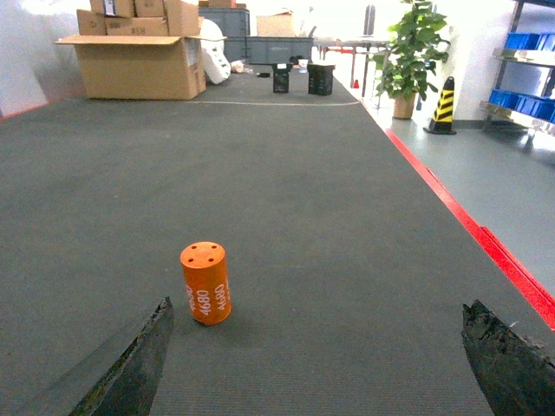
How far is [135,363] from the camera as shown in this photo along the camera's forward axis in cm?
7.8

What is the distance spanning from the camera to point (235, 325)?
36.9 cm

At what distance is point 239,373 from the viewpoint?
0.32 meters

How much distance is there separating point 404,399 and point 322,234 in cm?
27.7

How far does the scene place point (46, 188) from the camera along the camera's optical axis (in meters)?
0.69

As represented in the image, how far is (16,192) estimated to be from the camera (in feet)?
2.17

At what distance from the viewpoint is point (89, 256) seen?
18.87 inches

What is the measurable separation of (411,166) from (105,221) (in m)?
0.65

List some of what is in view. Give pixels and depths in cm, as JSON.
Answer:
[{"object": "orange cap", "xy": [205, 282], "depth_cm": 34.1}]

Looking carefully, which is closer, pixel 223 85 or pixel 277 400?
pixel 277 400

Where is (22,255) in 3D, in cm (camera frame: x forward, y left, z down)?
(48.3, 36.3, 5.5)

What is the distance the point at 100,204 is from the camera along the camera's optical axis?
2.034ft

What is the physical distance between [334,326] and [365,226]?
0.23 meters

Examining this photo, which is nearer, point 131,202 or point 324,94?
point 131,202

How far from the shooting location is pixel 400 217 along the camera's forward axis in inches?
23.08

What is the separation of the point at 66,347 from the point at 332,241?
350 millimetres

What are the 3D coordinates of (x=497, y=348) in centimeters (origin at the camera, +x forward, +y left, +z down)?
(8.3, -5.2, 3.2)

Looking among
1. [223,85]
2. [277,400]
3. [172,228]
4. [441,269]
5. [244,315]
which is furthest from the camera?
[223,85]
